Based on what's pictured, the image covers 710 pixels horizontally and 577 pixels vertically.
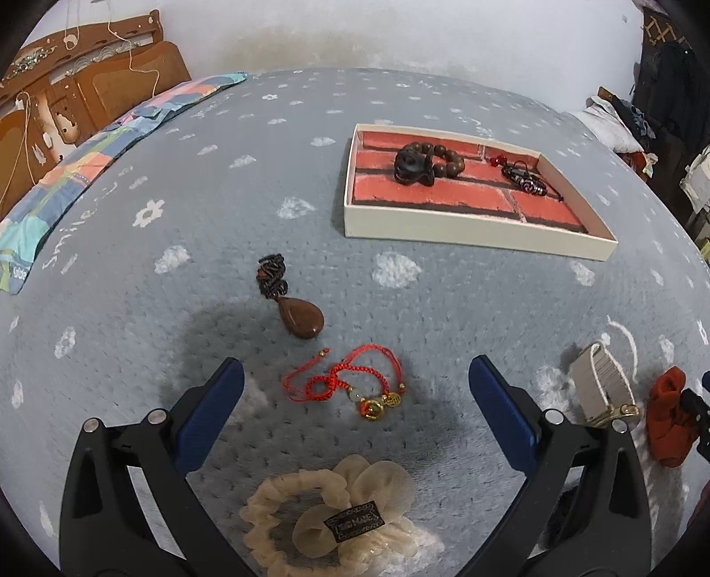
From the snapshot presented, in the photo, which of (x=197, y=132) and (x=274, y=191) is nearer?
(x=274, y=191)

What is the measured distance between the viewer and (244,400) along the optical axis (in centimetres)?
14.5

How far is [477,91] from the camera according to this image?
88.6 centimetres

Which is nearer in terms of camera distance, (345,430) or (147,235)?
(345,430)

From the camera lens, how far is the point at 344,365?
165 millimetres

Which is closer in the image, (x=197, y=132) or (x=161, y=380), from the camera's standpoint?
(x=161, y=380)

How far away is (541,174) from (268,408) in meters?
0.517

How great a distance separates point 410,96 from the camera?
0.679 meters

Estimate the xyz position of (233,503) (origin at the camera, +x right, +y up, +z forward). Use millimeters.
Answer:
(-66, -119, 102)

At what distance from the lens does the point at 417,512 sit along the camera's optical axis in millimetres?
104

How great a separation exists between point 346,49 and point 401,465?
1.578m

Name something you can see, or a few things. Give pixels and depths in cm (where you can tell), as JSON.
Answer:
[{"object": "red string bracelet", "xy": [351, 384]}, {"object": "bed", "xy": [444, 311], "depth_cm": 19.5}, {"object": "tray", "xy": [466, 229], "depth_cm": 22.7}]

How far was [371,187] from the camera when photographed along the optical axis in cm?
30.4

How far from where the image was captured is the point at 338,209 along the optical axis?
277 mm

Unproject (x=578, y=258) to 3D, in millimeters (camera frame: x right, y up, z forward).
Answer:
(258, 29, 238)

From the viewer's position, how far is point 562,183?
317 mm

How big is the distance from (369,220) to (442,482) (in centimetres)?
20.1

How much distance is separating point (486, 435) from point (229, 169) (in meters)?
0.418
